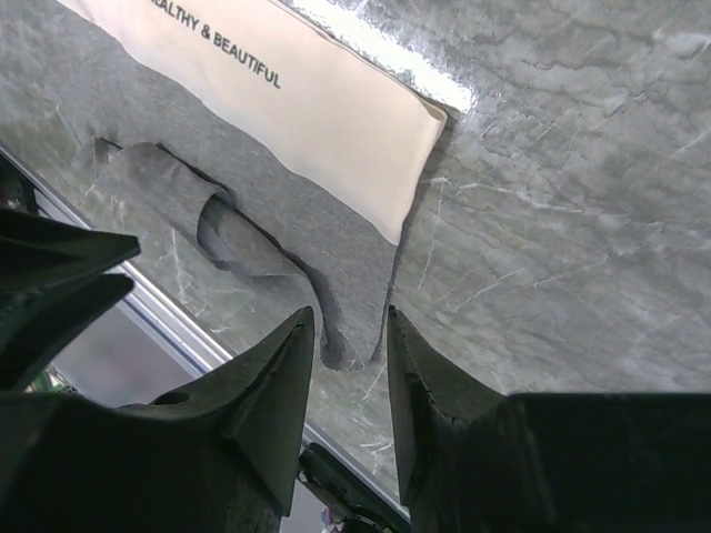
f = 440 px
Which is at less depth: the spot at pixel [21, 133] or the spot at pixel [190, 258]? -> spot at pixel [190, 258]
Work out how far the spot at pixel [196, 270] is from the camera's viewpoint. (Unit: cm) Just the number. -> 37.0
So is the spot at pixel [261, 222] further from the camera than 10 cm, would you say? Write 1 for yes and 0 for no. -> 1
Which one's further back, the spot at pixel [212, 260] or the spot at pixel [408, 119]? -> spot at pixel [212, 260]
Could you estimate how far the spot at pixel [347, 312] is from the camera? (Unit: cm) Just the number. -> 29.0
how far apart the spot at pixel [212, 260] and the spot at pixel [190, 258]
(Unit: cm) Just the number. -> 6.6
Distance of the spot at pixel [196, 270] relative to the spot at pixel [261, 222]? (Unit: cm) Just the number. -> 11.1
